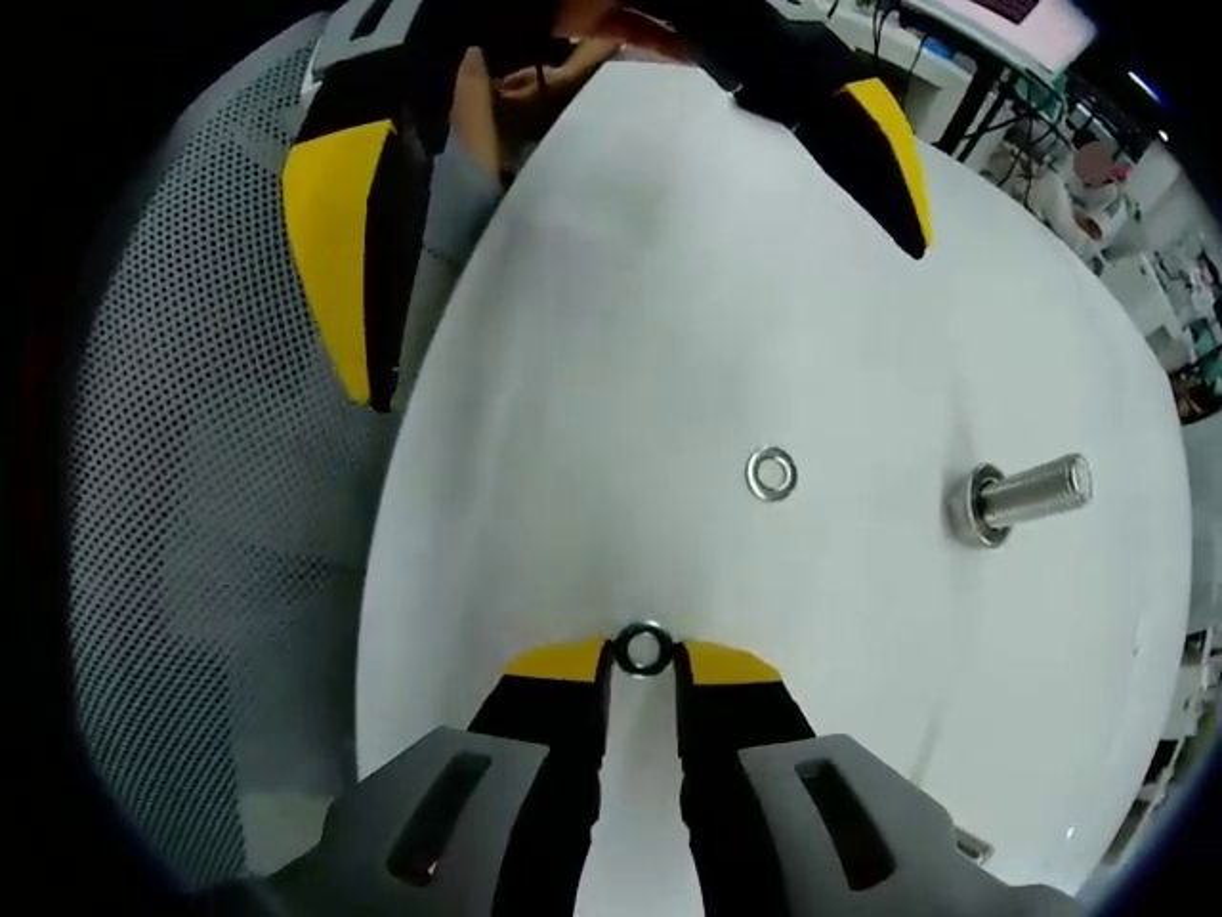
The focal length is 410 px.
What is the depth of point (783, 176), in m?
0.18
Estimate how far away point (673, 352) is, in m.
0.15
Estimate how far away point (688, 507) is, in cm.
13.2
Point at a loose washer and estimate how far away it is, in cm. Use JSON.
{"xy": [772, 474], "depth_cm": 13.5}
